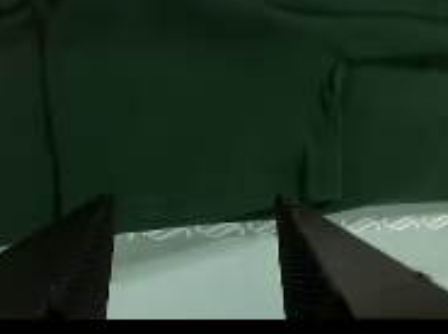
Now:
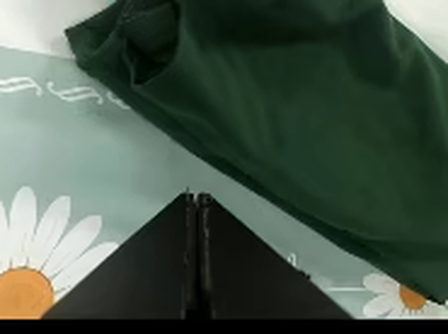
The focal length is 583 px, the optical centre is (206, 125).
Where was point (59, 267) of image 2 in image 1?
out of view
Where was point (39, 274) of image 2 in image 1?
out of view
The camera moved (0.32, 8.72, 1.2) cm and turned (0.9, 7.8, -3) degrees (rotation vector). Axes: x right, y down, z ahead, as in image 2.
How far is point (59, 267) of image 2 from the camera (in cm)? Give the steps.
In image 1: out of view, so can't triangulate
Depth ≈ 30.6 cm
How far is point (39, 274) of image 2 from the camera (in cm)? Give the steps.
In image 1: out of view, so can't triangulate
Depth ≈ 30.1 cm
